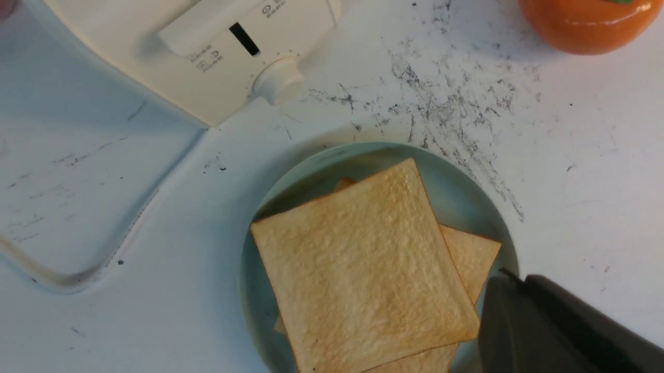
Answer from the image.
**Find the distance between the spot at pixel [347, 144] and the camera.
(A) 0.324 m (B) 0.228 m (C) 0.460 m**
A

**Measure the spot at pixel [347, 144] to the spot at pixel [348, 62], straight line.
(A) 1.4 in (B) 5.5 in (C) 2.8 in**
C

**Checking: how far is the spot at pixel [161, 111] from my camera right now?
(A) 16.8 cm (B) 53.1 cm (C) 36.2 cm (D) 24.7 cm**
C

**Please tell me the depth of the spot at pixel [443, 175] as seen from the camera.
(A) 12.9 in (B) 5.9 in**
A

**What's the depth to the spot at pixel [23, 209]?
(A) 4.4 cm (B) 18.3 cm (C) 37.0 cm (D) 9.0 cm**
C

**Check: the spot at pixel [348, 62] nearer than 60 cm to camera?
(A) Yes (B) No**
A

